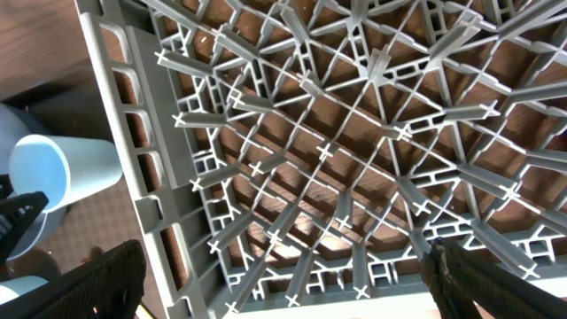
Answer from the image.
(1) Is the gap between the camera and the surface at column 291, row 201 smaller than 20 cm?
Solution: no
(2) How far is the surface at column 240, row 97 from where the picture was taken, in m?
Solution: about 0.273 m
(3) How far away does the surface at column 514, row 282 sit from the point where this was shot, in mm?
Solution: about 65 mm
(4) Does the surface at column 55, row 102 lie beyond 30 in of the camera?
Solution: no
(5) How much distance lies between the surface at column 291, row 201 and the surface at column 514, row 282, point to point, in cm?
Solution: about 24.4 cm
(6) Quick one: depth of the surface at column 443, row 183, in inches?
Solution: about 10.3 in
